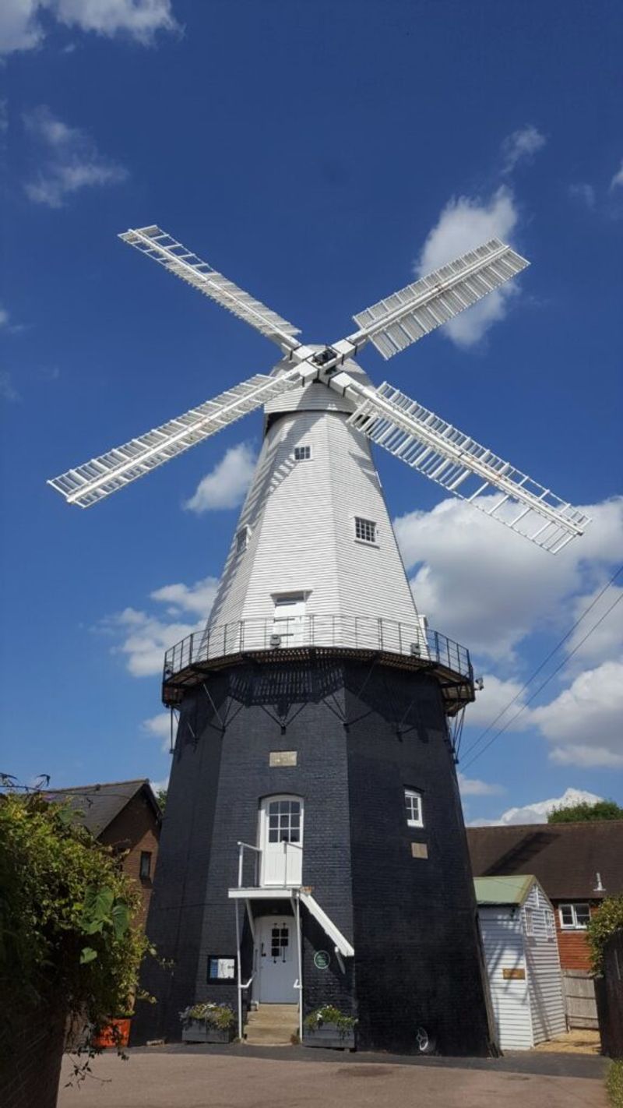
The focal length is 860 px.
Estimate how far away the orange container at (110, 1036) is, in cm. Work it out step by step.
Endpoints: (94, 1040), (128, 1040)
True size ≈ 29.5 cm
Size in the image = 128 − 94 = 34 px
Depth = focal length × true size / size in the image = 860 × 29.5 / 34 = 746.2 cm
